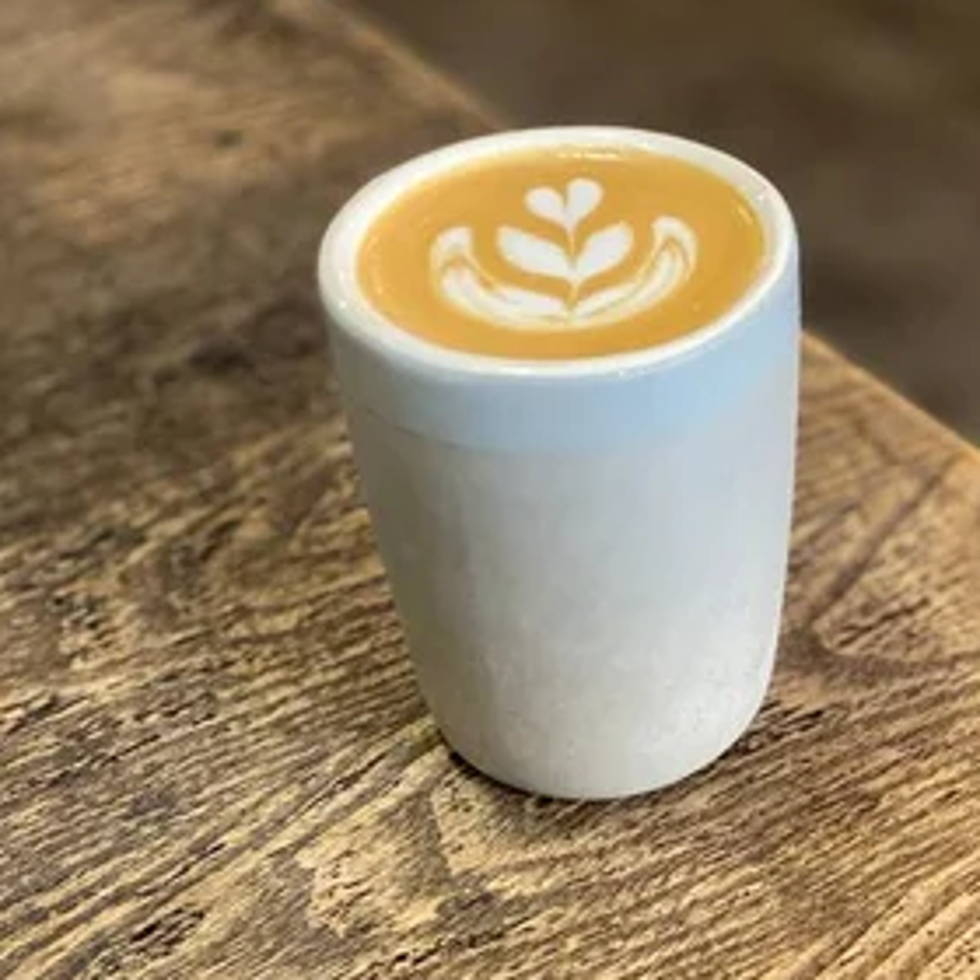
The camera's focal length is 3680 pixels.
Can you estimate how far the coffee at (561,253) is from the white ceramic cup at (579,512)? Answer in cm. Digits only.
4.6
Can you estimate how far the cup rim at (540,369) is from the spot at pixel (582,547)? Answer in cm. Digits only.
3.7
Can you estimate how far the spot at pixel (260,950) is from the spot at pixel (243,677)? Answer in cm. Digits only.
6.9
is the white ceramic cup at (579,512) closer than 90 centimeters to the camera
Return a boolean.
true
